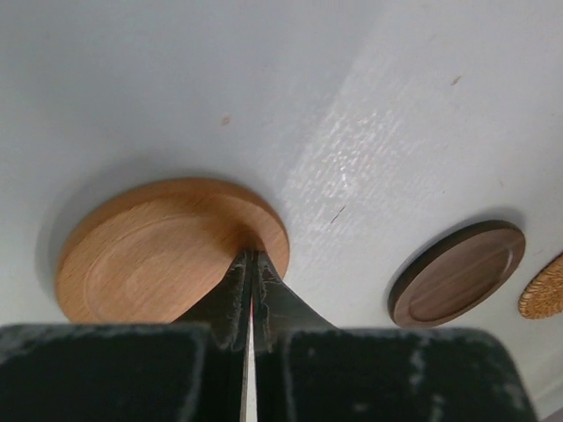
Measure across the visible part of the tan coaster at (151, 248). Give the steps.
Actual size ≈ 8.2 cm
Edges: (56, 295), (269, 206)
Size in pixels = sqrt((269 - 56)^2 + (295 - 206)^2) = 231 px
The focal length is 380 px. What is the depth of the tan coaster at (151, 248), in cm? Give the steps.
Depth = focal length * actual size / size in pixels = 380 * 8.2 / 231 = 13.5 cm
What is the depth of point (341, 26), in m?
0.110
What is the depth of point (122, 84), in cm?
10.1
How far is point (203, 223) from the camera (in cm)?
13.4
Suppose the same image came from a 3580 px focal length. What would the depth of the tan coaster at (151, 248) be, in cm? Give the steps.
Depth = focal length * actual size / size in pixels = 3580 * 8.2 / 231 = 127.1 cm
